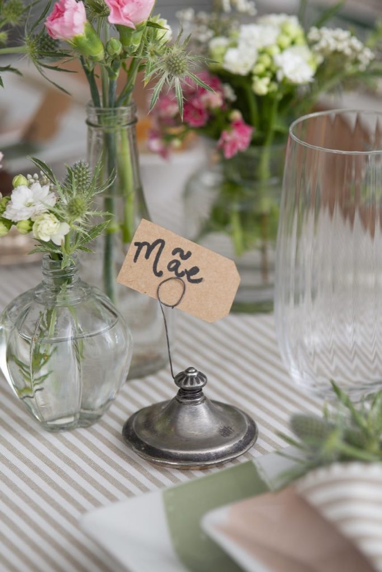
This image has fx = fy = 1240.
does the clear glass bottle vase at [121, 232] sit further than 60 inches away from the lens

no

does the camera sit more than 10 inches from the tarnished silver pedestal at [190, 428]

yes

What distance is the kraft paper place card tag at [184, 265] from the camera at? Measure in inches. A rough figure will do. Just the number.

26

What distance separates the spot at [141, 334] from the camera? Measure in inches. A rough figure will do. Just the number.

30

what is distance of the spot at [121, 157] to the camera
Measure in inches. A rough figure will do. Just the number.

28

